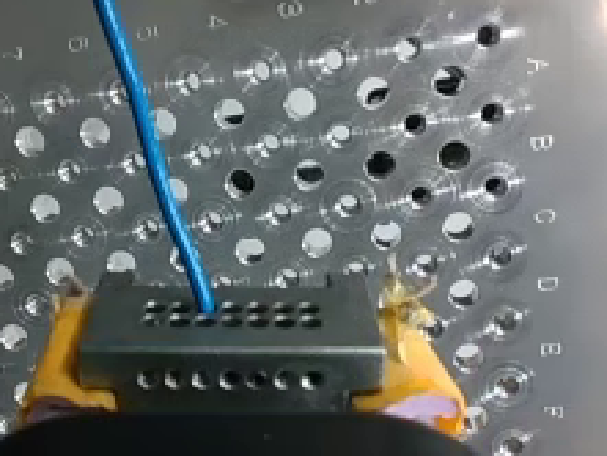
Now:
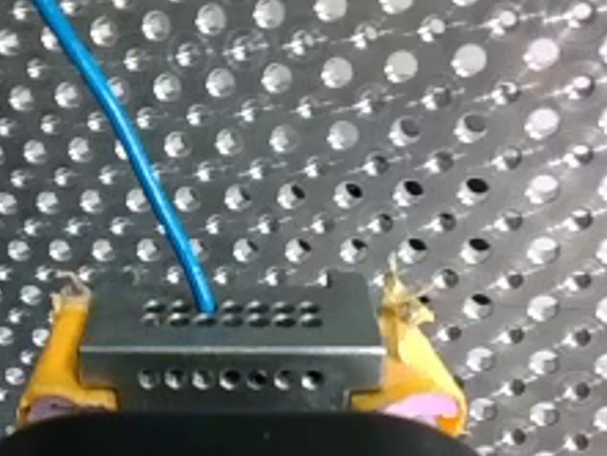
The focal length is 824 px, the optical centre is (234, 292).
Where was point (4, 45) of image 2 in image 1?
out of view
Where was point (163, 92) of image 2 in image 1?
out of view
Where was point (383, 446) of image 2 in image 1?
on the gripper
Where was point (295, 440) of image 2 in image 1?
on the gripper
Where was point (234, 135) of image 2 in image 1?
out of view
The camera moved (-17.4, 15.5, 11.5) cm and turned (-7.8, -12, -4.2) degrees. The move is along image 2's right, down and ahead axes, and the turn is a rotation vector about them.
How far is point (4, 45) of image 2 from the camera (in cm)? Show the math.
Match in image 1: out of view, so can't triangulate
Depth by eye ≈ 30.3 cm
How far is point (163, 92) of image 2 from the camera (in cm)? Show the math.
Match in image 1: out of view, so can't triangulate
Depth by eye ≈ 28.7 cm
